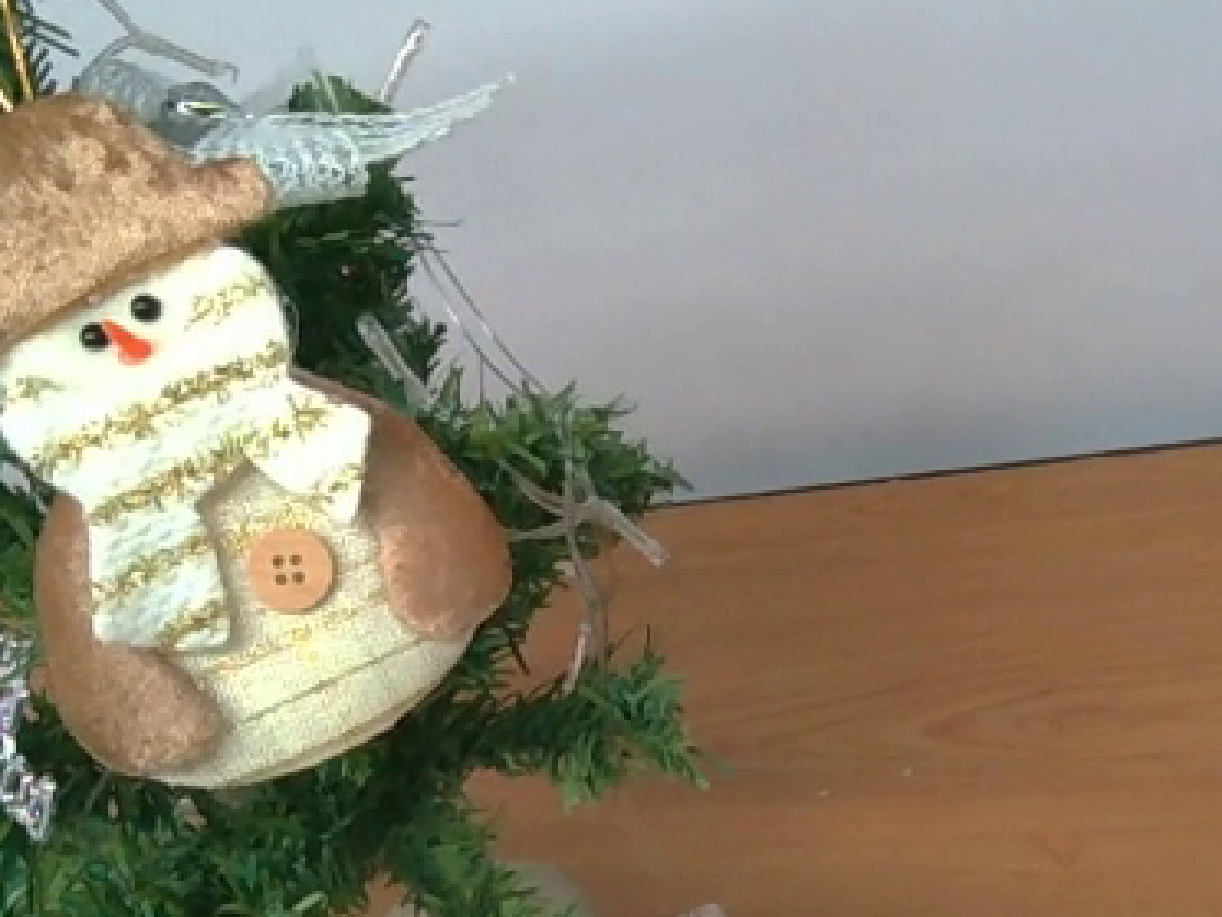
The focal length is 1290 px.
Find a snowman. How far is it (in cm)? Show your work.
Position in the image: (267, 560)
Opposite edges: (192, 158), (227, 782)
Size in the image = √((227 − 192)² + (782 − 158)²) = 625 px
True size ≈ 10.9 cm
Depth = focal length × true size / size in the image = 1290 × 10.9 / 625 = 22.5 cm
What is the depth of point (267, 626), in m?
0.225
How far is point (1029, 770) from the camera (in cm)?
51.6
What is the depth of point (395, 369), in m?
0.279
